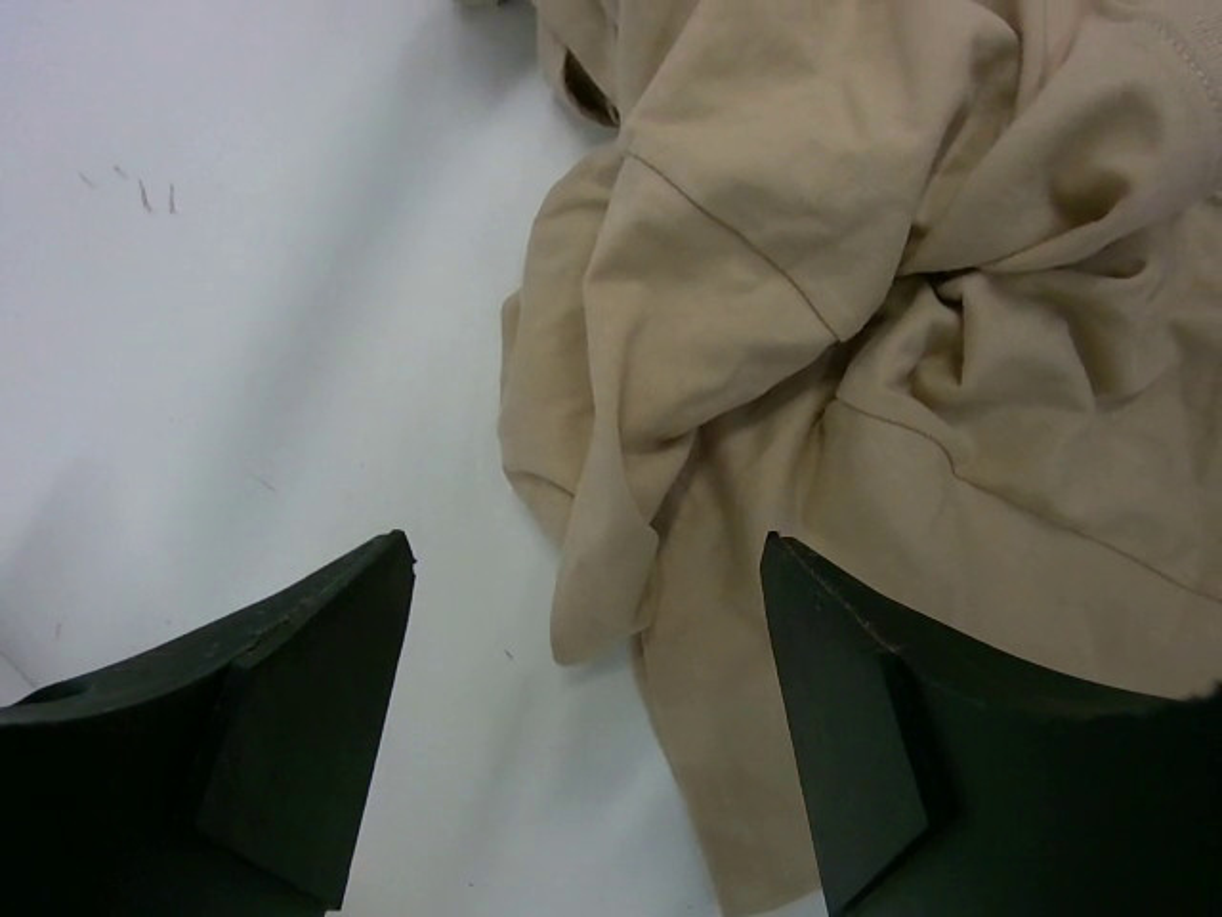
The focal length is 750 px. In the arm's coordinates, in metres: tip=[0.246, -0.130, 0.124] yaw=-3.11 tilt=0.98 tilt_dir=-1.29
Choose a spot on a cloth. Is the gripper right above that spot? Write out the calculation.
Cloth: at (871, 297)
Going straight down, the gripper lands at: (709, 534)
Offset right in the picture ≈ 0.055 m
Offset up in the picture ≈ 0.064 m
Picture right, in the arm's axes = (cos(yaw), sin(yaw)) = (cos(-3.11), sin(-3.11)) = (-1.000, -0.032)
Picture up, in the arm's axes = (-sin(yaw), cos(yaw)) = (0.032, -1.000)
Move = offset right * picture right + offset up * picture up = 0.055 * (-1.000, -0.032) + 0.064 * (0.032, -1.000) = (-0.053, -0.066) m
Target = tip + move = (0.246, -0.130) + (-0.053, -0.066) = (0.193, -0.196) m
Distance to move = sqrt((-0.053)^2 + (-0.066)^2) = 0.085 m
Lined up (within 0.02 m)? 0.085 >= 0.02, so no
